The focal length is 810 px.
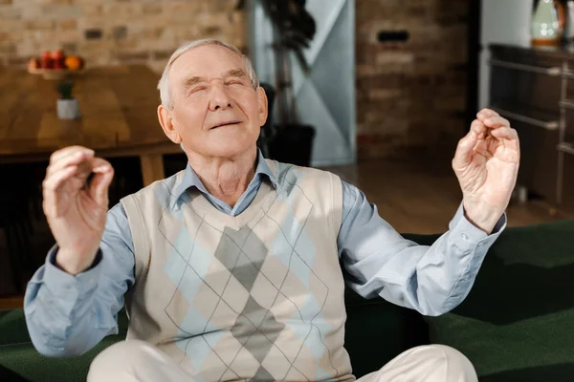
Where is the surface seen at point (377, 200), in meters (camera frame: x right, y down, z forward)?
(0.58, 0.06, 5.19)

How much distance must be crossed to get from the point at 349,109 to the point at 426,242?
4173 mm

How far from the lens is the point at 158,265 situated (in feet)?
5.16

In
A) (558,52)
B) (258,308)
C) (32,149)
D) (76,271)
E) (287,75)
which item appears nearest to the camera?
(76,271)

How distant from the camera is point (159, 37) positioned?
621 cm

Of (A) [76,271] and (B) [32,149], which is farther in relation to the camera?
(B) [32,149]

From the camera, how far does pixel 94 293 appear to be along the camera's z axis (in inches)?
54.2

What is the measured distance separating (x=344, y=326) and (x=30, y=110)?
7.56 feet

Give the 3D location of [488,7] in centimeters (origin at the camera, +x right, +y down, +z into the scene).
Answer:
(144, -131, 580)

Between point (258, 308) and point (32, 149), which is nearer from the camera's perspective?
point (258, 308)

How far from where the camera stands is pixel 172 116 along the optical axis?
170 cm

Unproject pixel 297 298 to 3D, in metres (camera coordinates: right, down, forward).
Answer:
(0.02, 0.21, 1.62)

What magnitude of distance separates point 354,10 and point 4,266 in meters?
3.22

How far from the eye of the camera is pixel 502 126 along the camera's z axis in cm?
137

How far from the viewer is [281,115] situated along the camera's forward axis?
615 centimetres

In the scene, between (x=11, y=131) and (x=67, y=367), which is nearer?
(x=67, y=367)

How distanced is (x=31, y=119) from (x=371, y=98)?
139 inches

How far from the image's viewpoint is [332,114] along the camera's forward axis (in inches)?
243

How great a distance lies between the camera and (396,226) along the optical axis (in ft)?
15.0

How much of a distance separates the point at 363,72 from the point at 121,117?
3.31 metres

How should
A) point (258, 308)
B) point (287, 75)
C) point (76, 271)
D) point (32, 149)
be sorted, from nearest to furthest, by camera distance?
point (76, 271) → point (258, 308) → point (32, 149) → point (287, 75)

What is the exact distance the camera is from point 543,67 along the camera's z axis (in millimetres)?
4582

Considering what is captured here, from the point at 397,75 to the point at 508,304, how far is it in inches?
183
